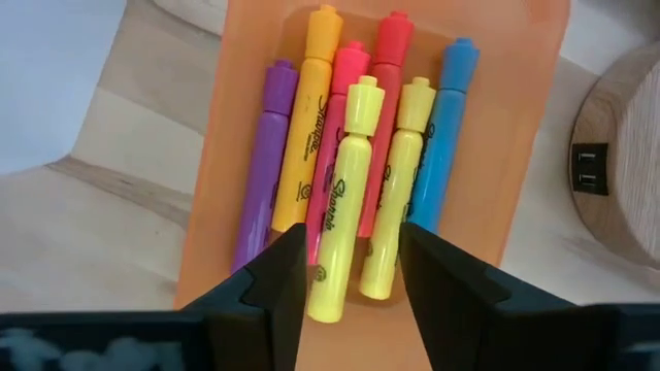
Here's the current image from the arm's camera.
Is the separation between the purple marker seen at (281, 83) and the tool tip below 20cm? Reply YES or NO.
=> YES
Where do I need to move, side to side and up and down, to be pointing at the yellow-capped marker seen at (418, 94) (cm)?
=> 3.7cm to the right and 3.8cm up, roughly.
How far is the cap seen at (365, 93) laterally from where the fingertips are (cm)?
=> Looks like 0.7cm to the right.
What is the remaining forward travel for the fingers to reach the cap seen at (365, 93) (cm)?
=> Looks like 7.6cm.
